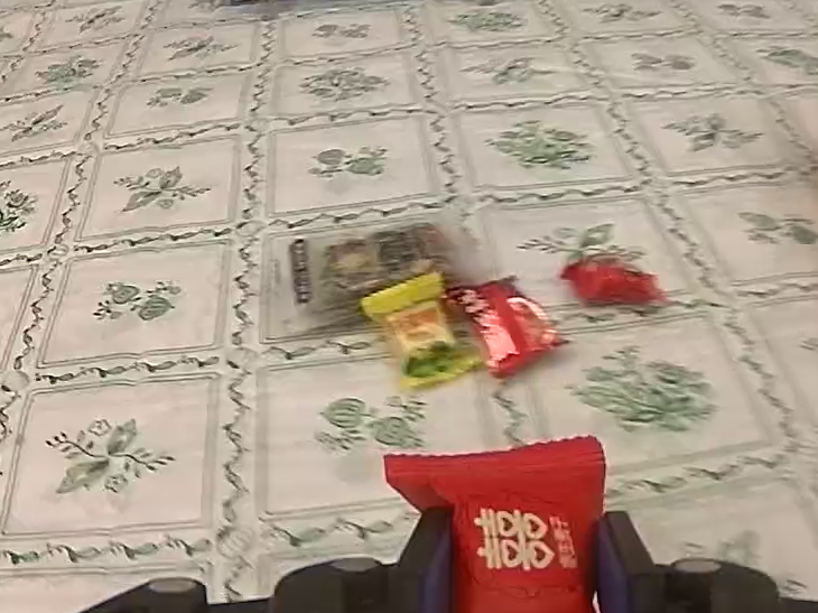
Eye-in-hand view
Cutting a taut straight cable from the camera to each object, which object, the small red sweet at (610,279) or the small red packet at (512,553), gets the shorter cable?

the small red packet

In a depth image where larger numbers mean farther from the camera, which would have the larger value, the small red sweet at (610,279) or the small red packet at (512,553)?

the small red sweet

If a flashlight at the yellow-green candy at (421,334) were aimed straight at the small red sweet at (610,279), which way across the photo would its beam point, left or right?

right

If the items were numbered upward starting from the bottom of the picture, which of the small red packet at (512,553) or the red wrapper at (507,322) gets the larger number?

the red wrapper

